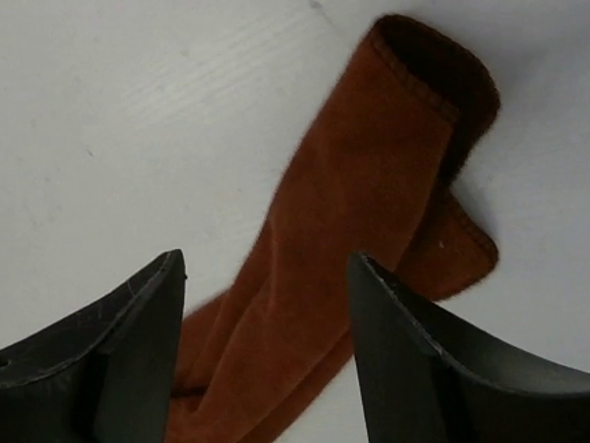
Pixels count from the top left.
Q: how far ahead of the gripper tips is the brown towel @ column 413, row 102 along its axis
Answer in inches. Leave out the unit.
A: 2.3
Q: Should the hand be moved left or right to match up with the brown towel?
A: right
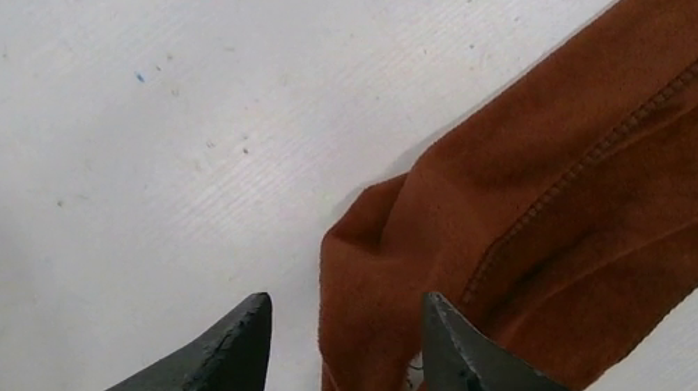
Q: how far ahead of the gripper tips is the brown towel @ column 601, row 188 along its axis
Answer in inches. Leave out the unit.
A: 3.5
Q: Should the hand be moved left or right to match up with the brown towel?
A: right
